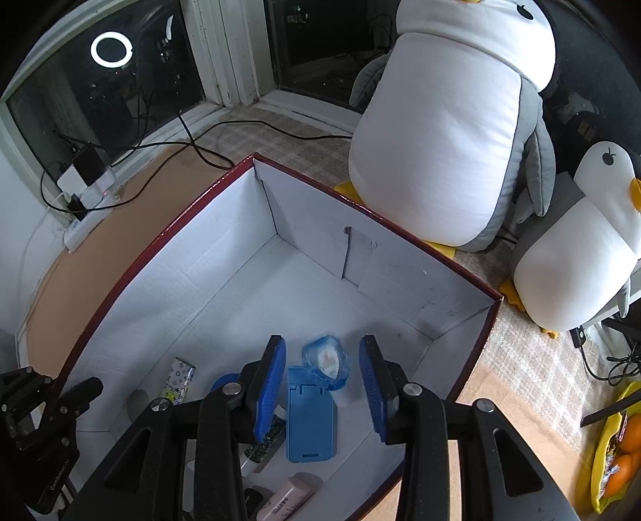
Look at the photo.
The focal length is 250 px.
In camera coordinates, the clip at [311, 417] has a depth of 16.5 centimetres.
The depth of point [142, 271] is 13.1 centimetres.
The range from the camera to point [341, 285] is 22.4 centimetres.
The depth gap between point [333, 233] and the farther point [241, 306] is 3.8 centimetres.
